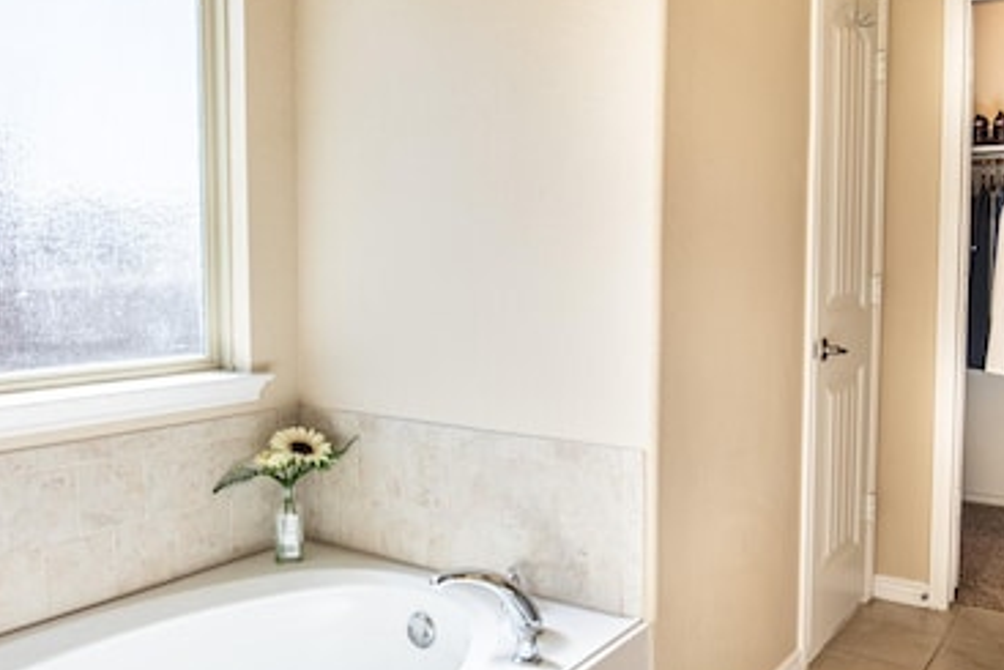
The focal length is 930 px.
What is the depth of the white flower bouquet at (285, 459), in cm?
229.7
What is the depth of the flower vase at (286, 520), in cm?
233.4
